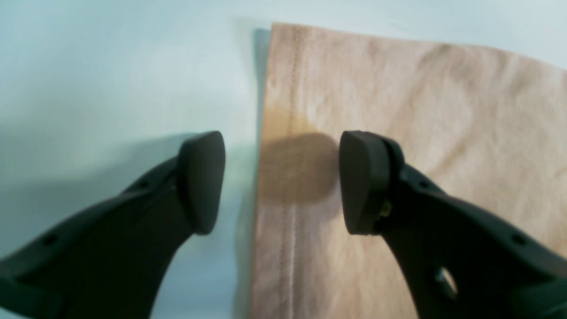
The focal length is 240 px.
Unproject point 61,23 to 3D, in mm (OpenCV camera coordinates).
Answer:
(-116, -71, 120)

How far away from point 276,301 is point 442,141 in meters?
0.113

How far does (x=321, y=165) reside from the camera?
0.117 meters

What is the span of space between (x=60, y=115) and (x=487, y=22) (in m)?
0.229

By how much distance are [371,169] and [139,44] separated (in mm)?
127

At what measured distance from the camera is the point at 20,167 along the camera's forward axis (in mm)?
112

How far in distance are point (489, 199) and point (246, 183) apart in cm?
12.5

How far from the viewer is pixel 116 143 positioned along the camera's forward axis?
115 millimetres

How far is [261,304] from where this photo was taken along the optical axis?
0.356ft

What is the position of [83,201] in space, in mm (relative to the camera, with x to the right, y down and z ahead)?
(-95, 19, 111)

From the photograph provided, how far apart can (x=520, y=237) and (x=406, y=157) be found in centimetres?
7.1

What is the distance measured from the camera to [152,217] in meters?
0.065

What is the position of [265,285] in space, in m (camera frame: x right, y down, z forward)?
(-0.010, 0.056, 0.109)

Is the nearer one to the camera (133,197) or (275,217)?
(133,197)

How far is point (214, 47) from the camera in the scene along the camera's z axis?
0.402 feet

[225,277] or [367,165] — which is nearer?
[367,165]

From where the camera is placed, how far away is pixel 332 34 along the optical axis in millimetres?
124

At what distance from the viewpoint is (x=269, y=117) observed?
11.9 cm

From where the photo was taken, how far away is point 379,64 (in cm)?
12.4

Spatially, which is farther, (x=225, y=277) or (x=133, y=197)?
(x=225, y=277)
